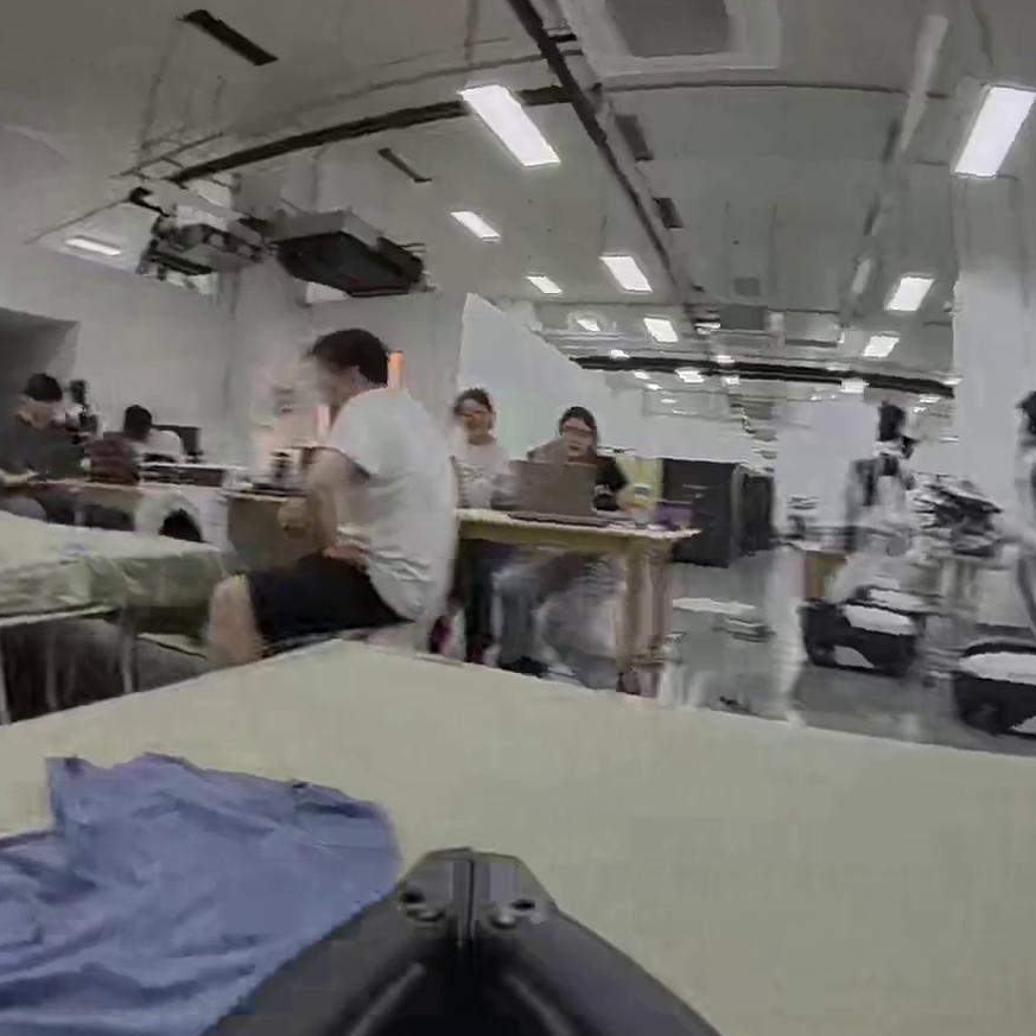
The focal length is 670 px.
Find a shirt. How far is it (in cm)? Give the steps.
Pixel: (400, 512)
Edges: (380, 388), (413, 617)
Size in the image = √((413 - 380)² + (617 - 388)²) = 231 px
Physical size ≈ 62.7 cm
Distance from the camera = focal length × physical size / size in the image = 670 × 62.7 / 231 = 181.9 cm
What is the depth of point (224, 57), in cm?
506.3
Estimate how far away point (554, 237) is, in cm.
773.6
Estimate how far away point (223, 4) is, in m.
4.338
